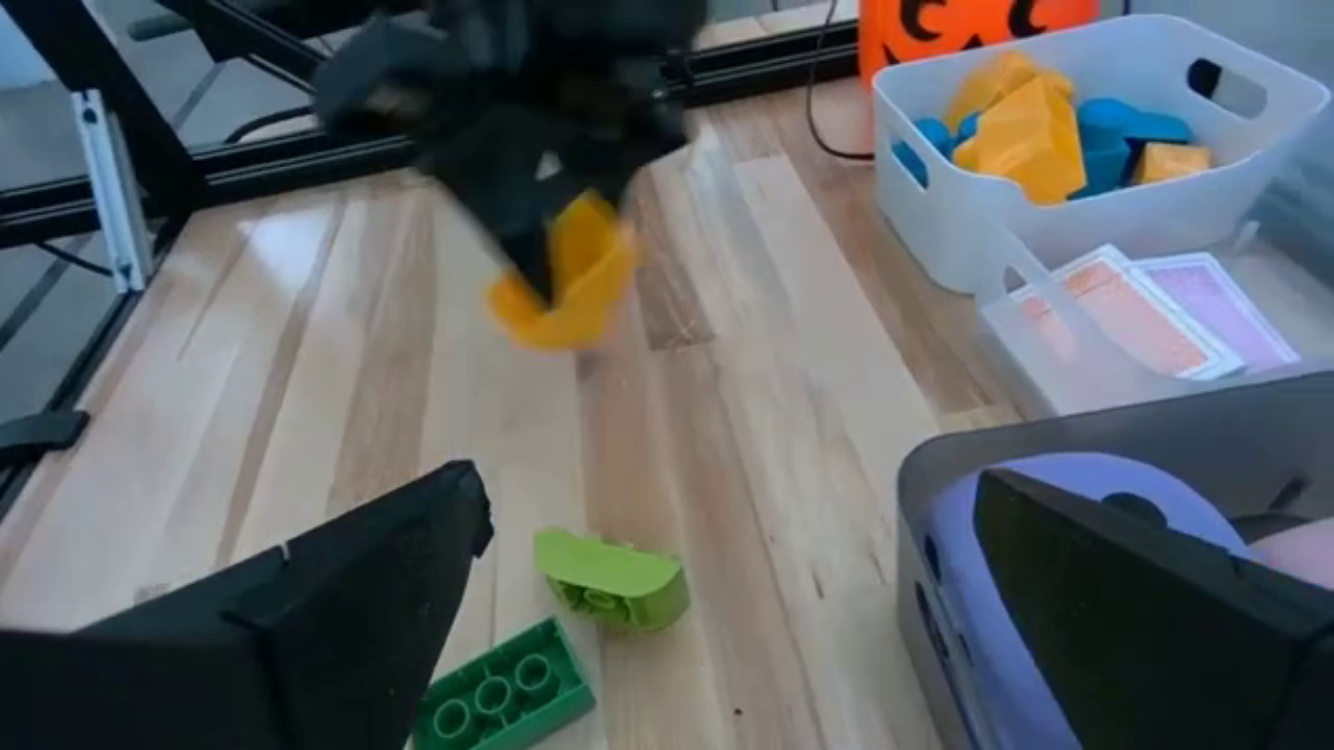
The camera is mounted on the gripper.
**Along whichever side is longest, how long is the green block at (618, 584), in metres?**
The maximum extent of the green block at (618, 584) is roughly 0.063m.

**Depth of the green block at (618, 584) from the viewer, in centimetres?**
From where the picture was taken, the green block at (618, 584) is about 26.2cm away.

